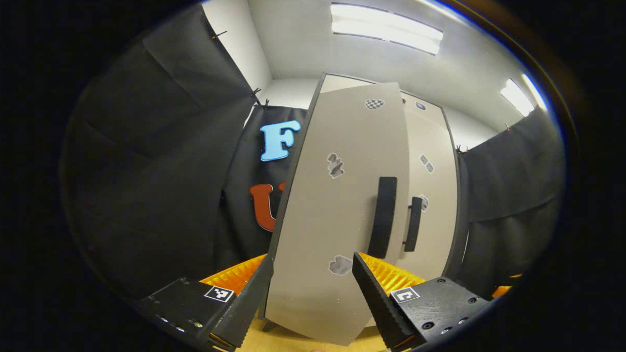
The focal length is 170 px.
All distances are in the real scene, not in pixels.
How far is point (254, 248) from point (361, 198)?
0.91 meters

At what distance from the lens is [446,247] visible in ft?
1.04

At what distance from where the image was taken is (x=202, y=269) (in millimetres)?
675

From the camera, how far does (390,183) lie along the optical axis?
0.921ft

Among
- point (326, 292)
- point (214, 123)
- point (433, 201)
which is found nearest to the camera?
point (326, 292)

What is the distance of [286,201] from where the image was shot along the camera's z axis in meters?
0.37

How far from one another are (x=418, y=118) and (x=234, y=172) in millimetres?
1108

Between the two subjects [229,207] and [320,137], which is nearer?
[320,137]

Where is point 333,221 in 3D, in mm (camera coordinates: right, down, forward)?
(41, 102, 317)

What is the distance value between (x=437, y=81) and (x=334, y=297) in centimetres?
270.0

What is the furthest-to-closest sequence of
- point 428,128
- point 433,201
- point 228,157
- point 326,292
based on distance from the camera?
point 228,157 > point 428,128 > point 433,201 > point 326,292

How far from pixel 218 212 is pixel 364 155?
3.305 feet

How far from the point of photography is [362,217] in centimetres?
29.8

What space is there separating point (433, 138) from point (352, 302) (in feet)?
1.81

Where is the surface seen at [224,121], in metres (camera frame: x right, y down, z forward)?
(-0.610, -0.430, 0.979)

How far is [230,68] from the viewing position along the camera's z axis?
81.4 cm

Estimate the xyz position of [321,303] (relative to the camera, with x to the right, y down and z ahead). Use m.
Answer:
(0.014, 0.302, 0.250)

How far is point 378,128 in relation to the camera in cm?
35.2

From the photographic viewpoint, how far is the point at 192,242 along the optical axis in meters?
0.67

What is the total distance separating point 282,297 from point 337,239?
20.7 centimetres

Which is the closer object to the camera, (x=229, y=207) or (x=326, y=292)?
(x=326, y=292)

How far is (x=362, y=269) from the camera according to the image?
109 mm

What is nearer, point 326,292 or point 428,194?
point 326,292
